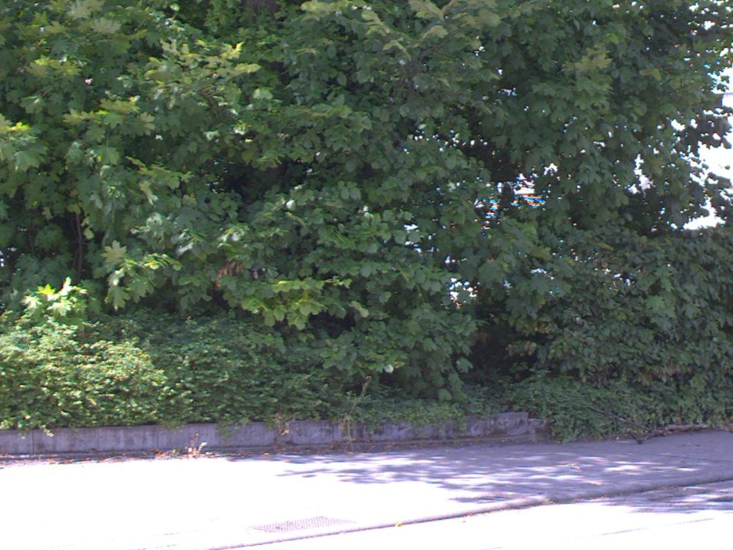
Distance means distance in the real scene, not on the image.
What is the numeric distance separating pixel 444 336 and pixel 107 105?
3.41 meters

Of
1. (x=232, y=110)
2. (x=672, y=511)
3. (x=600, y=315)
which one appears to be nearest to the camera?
(x=672, y=511)

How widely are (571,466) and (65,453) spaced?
3.88 meters

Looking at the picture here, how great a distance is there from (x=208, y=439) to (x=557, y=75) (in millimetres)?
5129

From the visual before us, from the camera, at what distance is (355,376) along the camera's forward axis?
62.6 feet

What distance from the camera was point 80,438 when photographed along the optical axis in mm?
17954

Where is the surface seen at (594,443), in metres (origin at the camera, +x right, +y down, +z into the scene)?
(1.94, 1.42, 19.67)

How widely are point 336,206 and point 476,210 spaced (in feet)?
3.87

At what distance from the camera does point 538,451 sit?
18.7m

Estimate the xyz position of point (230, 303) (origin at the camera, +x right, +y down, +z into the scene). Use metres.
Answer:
(-1.12, 0.24, 18.96)

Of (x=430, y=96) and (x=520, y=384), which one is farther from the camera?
(x=520, y=384)

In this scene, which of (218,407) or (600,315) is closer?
(218,407)

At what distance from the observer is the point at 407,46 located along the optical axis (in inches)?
708

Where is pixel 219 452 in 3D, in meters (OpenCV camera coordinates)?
(-1.15, 1.38, 18.18)

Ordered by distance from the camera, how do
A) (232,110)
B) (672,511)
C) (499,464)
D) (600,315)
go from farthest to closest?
(600,315), (232,110), (499,464), (672,511)

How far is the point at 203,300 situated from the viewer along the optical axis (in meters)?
18.6

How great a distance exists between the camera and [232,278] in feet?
61.0

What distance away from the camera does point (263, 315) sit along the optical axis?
1896 centimetres

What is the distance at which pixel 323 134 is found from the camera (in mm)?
18908

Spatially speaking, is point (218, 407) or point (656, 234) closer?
point (218, 407)

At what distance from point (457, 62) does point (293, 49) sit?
2124mm

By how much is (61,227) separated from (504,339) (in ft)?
13.8

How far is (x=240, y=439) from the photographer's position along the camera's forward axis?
1847cm
